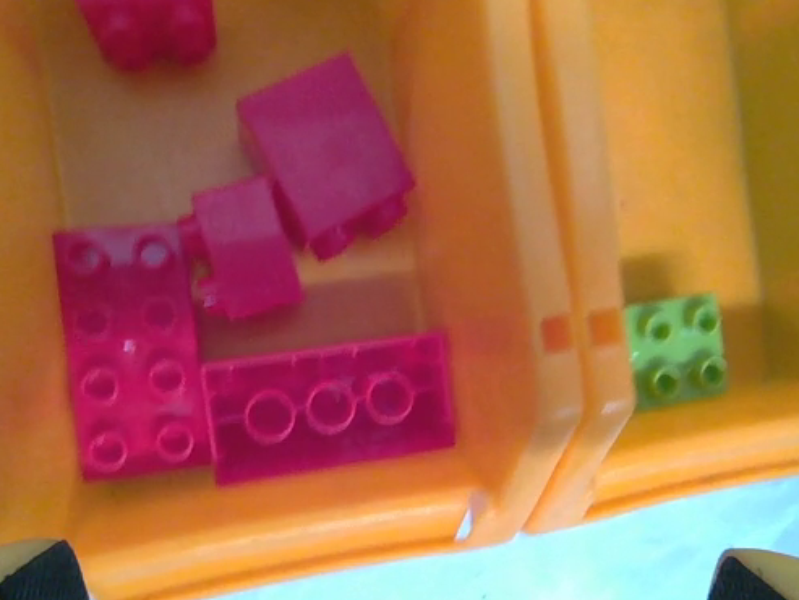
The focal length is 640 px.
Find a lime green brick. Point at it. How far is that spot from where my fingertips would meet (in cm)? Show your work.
Where the fingertips would meet: at (393, 577), depth ≈ 9.4 cm
Lime green brick: at (675, 346), depth ≈ 19.0 cm
Ahead = object depth - fingertip depth = 19.0 - 9.4 = 9.6 cm
Right of the fingertips ≈ 8.5 cm
Down from the fingertips ≈ -3.4 cm
Total distance = sqrt(ahead^2 + right^2 + down^2) = sqrt(9.6^2 + 8.5^2 + (-3.4)^2) = 13.3 cm
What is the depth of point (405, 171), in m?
0.16
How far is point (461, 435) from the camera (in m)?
0.17
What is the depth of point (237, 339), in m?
0.18
